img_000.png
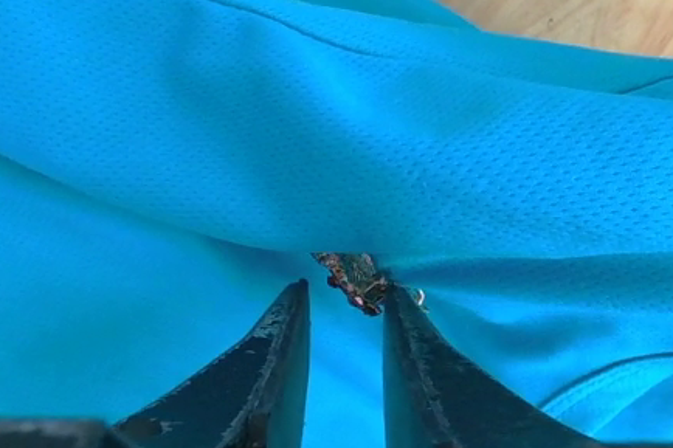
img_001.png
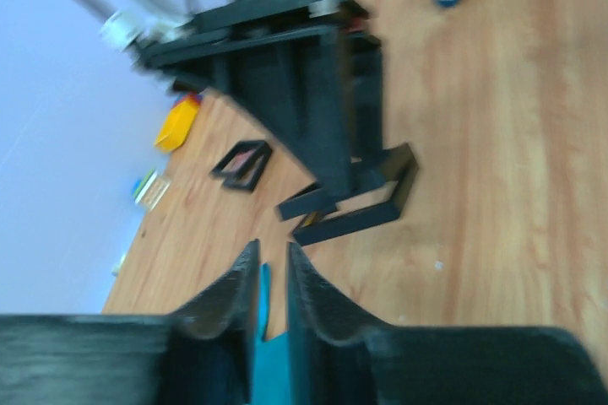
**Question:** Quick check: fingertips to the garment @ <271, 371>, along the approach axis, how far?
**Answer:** 0.6 centimetres

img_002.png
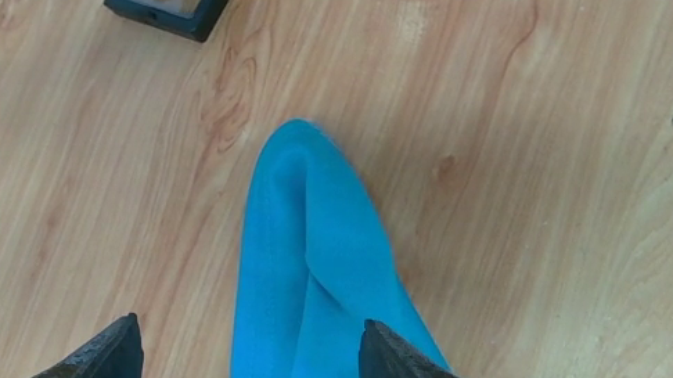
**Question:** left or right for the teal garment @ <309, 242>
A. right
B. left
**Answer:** A

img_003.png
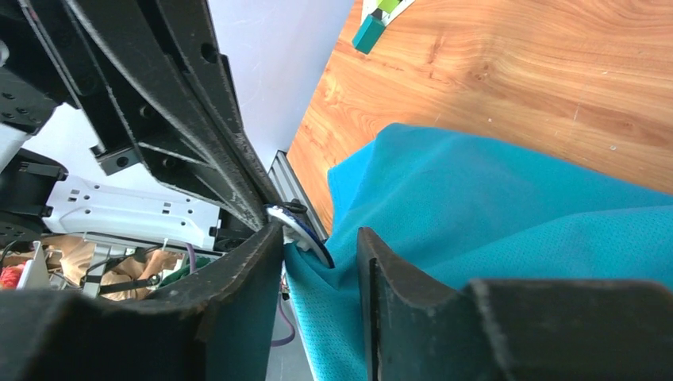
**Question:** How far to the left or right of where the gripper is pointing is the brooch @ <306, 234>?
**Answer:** 0.5 centimetres left

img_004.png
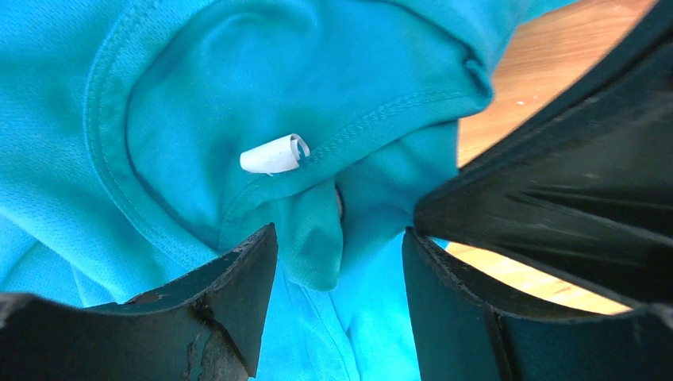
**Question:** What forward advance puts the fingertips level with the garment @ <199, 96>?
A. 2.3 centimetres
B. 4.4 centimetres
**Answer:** B

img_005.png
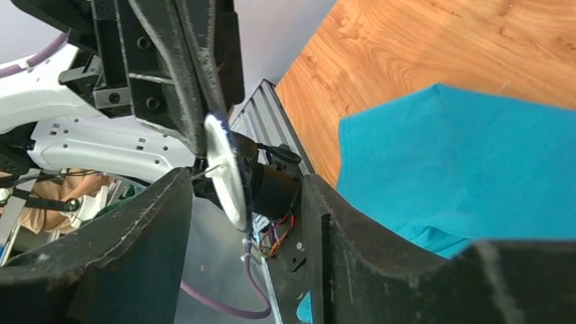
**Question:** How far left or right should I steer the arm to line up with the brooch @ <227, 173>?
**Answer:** 0.6 centimetres left

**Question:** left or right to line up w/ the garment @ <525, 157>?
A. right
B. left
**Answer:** A

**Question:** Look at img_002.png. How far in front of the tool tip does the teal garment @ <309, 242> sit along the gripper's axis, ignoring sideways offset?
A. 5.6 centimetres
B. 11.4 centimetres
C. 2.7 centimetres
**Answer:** A

